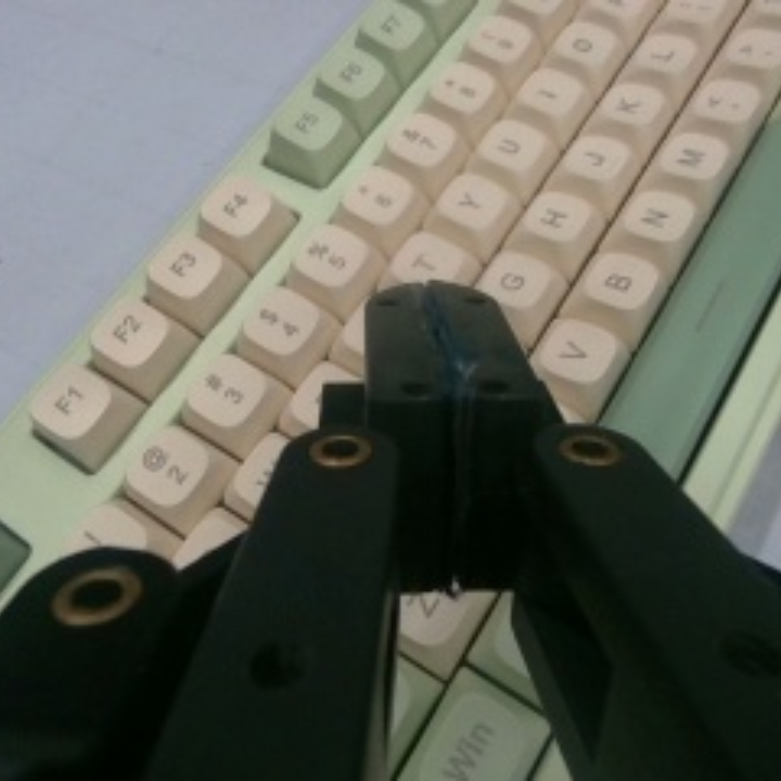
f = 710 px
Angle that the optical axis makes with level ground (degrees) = 61
